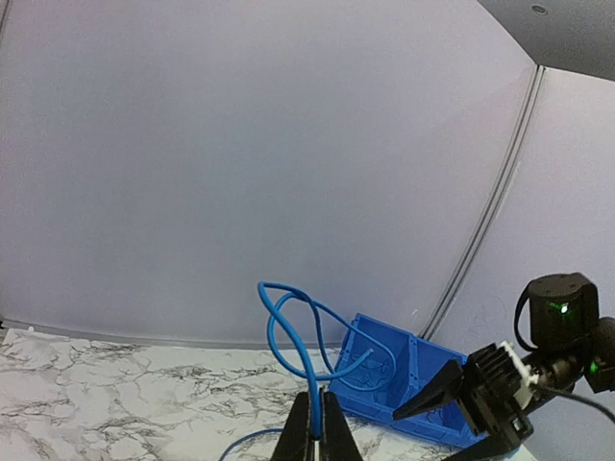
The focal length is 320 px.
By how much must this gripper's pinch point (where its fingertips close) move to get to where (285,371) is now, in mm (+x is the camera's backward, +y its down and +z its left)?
(-568, 238, 61)

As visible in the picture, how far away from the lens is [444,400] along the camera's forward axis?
10.83 inches

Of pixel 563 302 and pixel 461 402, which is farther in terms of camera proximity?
pixel 461 402

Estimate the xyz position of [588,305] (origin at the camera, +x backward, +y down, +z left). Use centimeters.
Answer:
(-22.6, 6.5, -26.0)

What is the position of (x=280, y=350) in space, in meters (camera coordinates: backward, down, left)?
(-0.727, 0.265, 0.079)

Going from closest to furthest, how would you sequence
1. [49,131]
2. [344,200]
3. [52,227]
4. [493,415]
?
[493,415], [49,131], [52,227], [344,200]

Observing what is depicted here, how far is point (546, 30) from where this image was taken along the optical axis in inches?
67.37

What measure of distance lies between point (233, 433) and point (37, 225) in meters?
0.501

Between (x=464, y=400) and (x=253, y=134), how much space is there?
0.498m

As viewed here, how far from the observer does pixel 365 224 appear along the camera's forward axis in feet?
2.323

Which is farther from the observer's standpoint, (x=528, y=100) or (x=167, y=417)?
(x=528, y=100)

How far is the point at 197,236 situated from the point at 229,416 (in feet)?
1.084

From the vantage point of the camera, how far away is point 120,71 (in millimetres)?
399

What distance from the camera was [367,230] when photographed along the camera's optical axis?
2.360 ft

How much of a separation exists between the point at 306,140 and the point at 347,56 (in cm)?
17.9

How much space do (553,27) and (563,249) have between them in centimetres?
220.2

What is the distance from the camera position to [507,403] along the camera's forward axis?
0.219 metres

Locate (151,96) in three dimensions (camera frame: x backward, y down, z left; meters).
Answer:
(-0.437, -0.222, 0.257)

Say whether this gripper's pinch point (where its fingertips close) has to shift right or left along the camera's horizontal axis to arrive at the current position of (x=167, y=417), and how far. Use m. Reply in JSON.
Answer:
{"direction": "left", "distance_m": 0.245}

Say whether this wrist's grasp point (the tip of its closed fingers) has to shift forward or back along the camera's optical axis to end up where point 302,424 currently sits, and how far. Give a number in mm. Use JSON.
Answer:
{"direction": "back", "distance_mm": 21}

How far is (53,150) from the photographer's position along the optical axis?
1.308ft

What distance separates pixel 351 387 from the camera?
0.648m

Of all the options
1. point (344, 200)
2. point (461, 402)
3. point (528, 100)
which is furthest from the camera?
point (528, 100)

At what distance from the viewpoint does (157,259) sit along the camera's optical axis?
1.813 feet

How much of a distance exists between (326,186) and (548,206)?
609 millimetres

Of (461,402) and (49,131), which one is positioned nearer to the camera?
(461,402)

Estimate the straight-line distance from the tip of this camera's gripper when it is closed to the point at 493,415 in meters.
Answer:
0.217
